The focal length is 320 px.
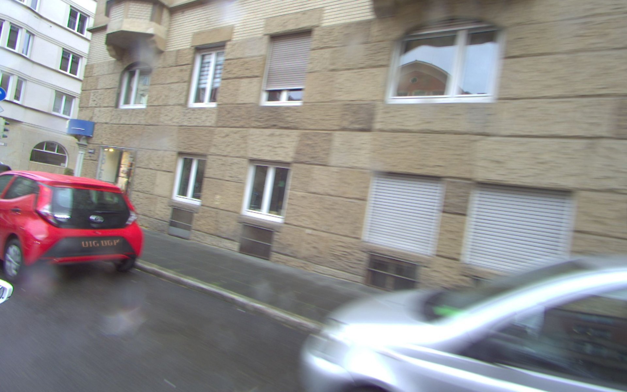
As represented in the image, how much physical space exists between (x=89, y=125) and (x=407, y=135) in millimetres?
12258

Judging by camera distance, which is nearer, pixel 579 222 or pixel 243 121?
pixel 579 222

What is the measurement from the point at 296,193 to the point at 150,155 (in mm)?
5892

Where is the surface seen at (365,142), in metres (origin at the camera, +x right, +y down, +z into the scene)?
(1.04, -1.23, 6.69)

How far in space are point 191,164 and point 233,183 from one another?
9.00 feet

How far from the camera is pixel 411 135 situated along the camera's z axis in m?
6.25

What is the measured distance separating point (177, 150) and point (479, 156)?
829 centimetres

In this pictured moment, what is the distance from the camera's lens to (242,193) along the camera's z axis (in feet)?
27.3

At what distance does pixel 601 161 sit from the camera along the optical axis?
4.77 meters

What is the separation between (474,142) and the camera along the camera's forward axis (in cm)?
566

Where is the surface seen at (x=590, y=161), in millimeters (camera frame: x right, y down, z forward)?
(4154, -631, 4848)

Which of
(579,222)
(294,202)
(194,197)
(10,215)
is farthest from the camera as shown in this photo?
(194,197)

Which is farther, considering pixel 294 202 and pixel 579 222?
pixel 294 202

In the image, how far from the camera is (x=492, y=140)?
5.48m

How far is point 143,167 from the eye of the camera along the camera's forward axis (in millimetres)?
10579

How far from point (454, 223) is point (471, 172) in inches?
35.6

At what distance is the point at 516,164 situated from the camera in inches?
209

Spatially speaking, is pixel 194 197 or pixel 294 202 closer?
pixel 294 202

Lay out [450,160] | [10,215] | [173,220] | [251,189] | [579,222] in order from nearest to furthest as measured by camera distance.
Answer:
[10,215], [579,222], [450,160], [251,189], [173,220]

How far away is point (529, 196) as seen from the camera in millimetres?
5292

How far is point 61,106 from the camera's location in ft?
83.2

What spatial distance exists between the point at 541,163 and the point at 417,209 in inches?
81.6

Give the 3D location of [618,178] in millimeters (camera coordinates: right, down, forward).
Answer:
(4391, -366, 4669)
